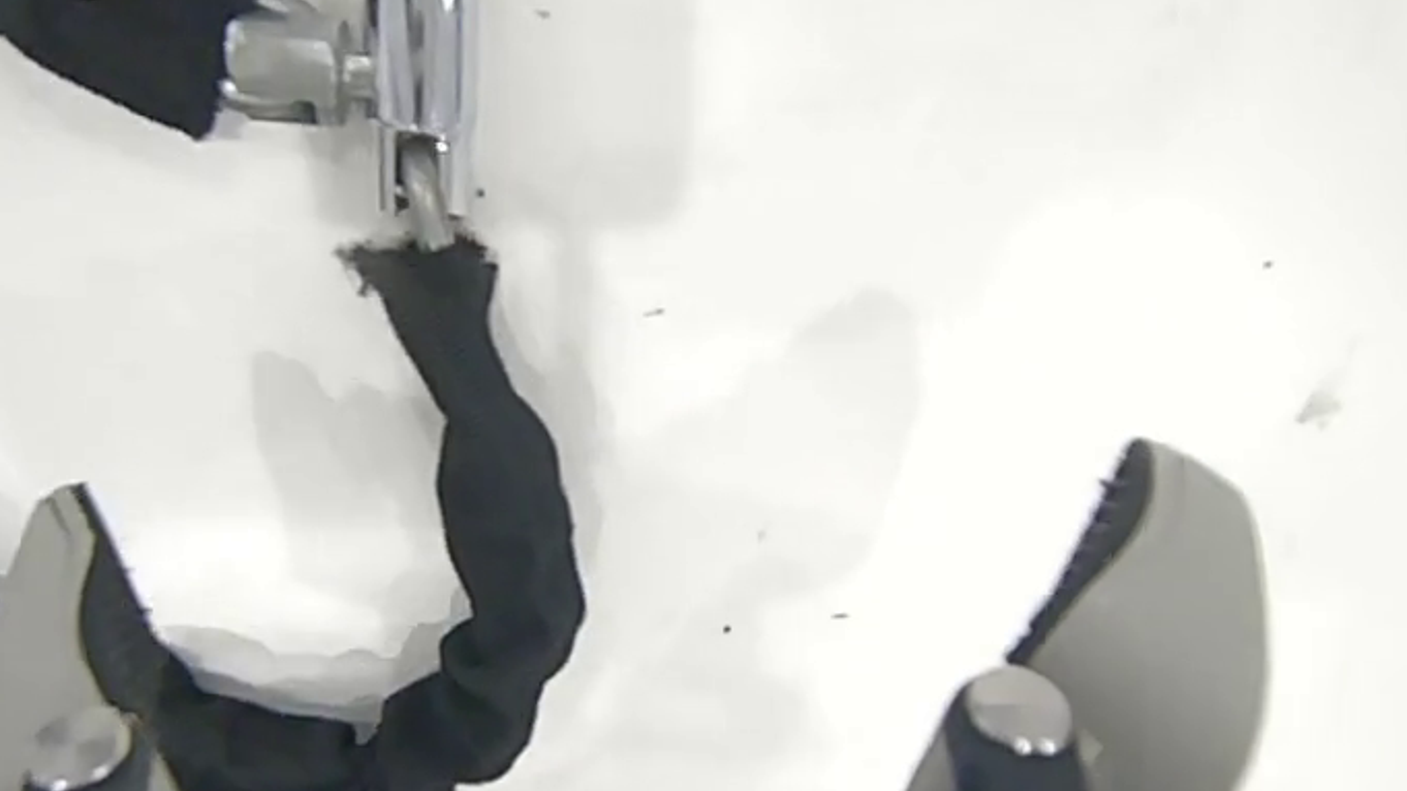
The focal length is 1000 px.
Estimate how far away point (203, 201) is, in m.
0.18
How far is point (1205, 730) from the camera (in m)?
0.08
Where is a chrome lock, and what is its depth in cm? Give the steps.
Position in the image: (290, 67)
Edge pixels: (226, 66), (476, 74)
Apparent span = sqrt((476 - 226)**2 + (74 - 66)**2) = 250 px
Physical span ~ 4.0 cm
Depth = focal length * physical span / apparent span = 1000 * 4.0 / 250 = 16.0 cm
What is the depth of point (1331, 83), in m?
0.17
